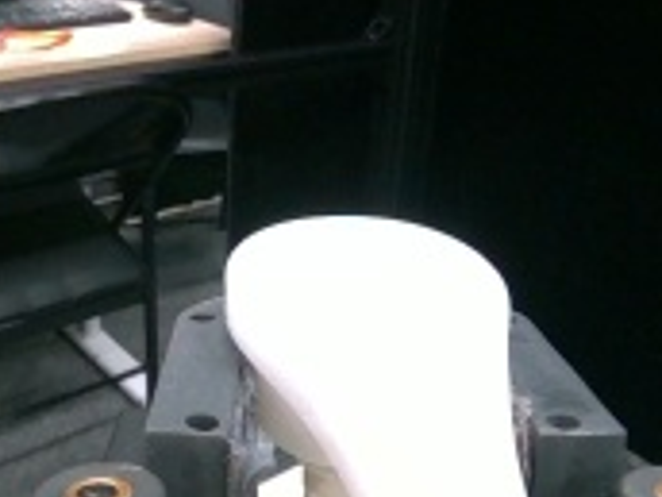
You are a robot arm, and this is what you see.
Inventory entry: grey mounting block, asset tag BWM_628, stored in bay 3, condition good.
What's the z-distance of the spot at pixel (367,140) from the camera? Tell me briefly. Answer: Looks like 1.44m.
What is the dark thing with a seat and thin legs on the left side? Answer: A black chair
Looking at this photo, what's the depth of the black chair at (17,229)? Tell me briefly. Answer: 1.30m or so.
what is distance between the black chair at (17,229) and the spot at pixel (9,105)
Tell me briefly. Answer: ~0.44m
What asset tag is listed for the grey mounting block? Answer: BWM_628
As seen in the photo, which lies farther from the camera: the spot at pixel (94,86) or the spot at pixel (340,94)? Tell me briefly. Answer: I'd go with the spot at pixel (340,94).
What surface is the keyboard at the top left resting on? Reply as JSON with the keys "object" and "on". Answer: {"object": "keyboard", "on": "desk"}
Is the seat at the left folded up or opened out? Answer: It is opened out.
